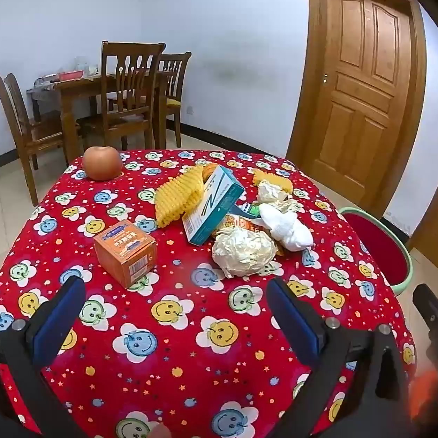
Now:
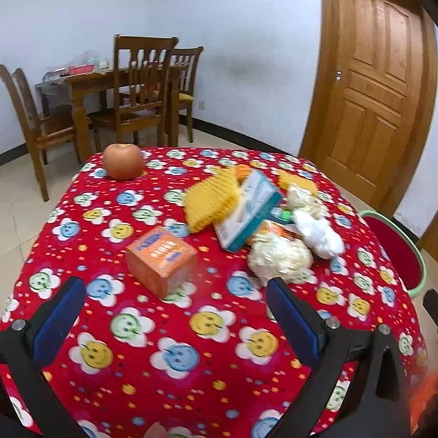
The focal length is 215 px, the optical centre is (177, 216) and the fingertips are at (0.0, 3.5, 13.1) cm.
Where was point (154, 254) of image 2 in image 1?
[117, 243]
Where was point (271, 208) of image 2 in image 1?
[234, 201]
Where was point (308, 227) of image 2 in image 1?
[275, 220]
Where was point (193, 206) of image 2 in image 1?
[161, 202]
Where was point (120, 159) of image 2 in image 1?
[99, 161]
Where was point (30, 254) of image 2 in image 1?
[12, 248]
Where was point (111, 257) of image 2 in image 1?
[84, 250]
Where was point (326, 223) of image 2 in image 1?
[294, 216]
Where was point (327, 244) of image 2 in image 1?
[293, 236]
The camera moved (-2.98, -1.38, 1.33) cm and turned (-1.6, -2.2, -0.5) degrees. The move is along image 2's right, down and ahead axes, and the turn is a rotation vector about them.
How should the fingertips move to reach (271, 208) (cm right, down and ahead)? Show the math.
In image 1: (234, 201)
Lens distortion: too large to triangulate
Estimated depth ≈ 20.9 cm
Right of the camera ≈ 9.8 cm
Down from the camera ≈ -0.9 cm
From the fingertips = (right, down, depth) − fingertips = (9.8, -0.9, 20.9) − (0.0, 3.5, 13.1) = (9.8, -4.4, 7.8) cm
Is that point where the fingertips would close? no
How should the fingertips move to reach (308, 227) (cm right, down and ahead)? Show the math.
In image 1: (275, 220)
Lens distortion: too large to triangulate
Estimated depth ≈ 21.8 cm
Right of the camera ≈ 15.4 cm
Down from the camera ≈ 1.3 cm
From the fingertips = (right, down, depth) − fingertips = (15.4, 1.3, 21.8) − (0.0, 3.5, 13.1) = (15.4, -2.2, 8.7) cm
Is that point where the fingertips would close? no
